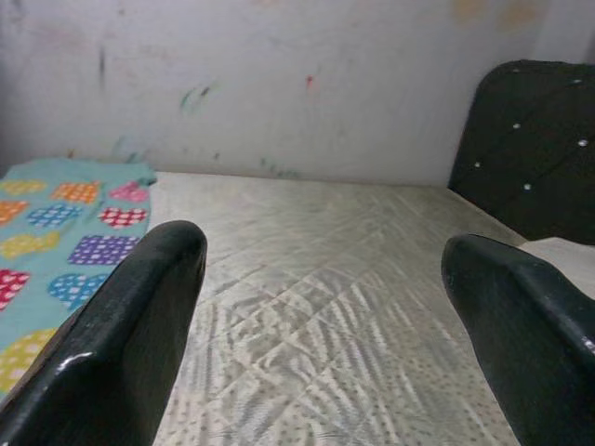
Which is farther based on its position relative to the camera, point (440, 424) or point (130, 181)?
point (130, 181)

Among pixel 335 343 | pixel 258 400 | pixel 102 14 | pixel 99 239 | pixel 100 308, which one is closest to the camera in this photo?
pixel 100 308

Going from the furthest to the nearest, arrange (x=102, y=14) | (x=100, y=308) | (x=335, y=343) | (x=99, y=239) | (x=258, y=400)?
(x=102, y=14) > (x=99, y=239) > (x=335, y=343) > (x=258, y=400) > (x=100, y=308)

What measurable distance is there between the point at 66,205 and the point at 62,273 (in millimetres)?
327

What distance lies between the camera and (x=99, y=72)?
122.8 cm

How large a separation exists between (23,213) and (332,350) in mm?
833

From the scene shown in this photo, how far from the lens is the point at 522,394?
7.1cm

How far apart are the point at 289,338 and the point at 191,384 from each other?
0.19 m

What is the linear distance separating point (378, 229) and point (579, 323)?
111.0 cm

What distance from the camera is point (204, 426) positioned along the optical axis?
500 mm

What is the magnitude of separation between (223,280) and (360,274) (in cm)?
32.1

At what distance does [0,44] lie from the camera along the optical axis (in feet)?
3.77

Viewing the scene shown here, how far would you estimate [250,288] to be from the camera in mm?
793

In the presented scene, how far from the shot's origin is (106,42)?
1.20m

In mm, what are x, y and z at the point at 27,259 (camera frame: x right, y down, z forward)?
(-564, 78, 773)

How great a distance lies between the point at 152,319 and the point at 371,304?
30.17 inches

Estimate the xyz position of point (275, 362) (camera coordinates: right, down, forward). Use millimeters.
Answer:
(-42, 230, 615)

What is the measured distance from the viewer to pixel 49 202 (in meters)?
1.00

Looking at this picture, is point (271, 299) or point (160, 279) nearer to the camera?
point (160, 279)

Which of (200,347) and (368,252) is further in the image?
(368,252)

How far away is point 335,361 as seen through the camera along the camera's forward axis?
634 mm

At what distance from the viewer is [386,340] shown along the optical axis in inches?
27.54

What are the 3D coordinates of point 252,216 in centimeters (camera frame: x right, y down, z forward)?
(-14.4, -1.8, 111.6)
